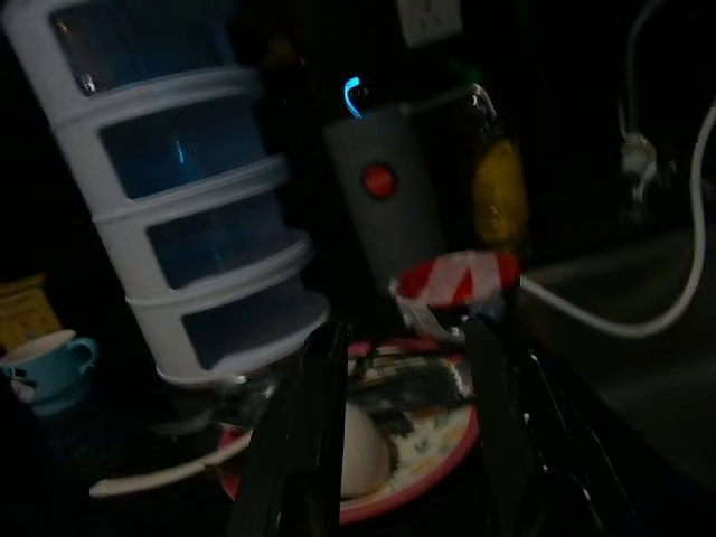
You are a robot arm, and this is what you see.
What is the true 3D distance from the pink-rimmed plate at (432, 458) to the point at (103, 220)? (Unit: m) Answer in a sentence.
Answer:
From the pink-rimmed plate at (432, 458) to the point at (103, 220) it is 0.391 m.
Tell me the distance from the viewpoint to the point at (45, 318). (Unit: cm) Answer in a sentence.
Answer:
The camera is separated from the point at (45, 318) by 59.6 cm.
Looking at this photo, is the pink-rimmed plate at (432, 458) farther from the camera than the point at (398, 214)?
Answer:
Nope
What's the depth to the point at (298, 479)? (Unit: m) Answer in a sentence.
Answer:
The depth of the point at (298, 479) is 0.065 m.
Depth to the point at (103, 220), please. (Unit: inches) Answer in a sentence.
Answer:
The point at (103, 220) appears at a camera distance of 18.2 in.
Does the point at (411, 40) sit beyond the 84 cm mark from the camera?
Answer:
Nope
